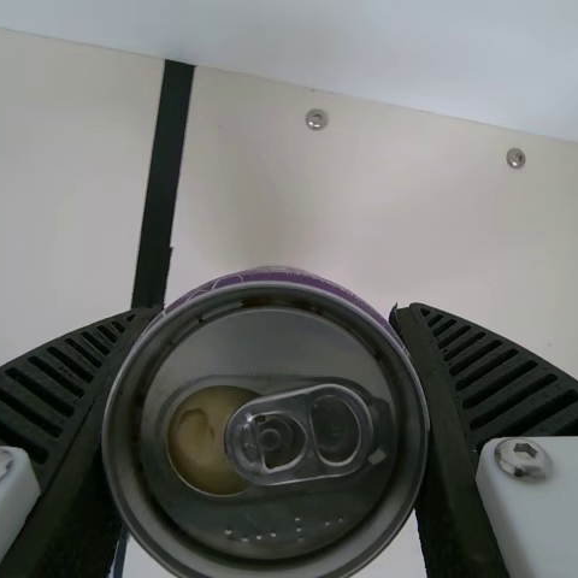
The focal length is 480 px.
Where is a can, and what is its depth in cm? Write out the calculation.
Position in the image: (267, 422)
Edges: (105, 422), (428, 422)
Size in the image = 428 - 105 = 323 px
True size ~ 5.5 cm
Distance from the camera = focal length * true size / size in the image = 480 * 5.5 / 323 = 8.2 cm
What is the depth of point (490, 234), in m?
0.320
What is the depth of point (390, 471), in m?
0.082
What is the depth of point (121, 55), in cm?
28.5
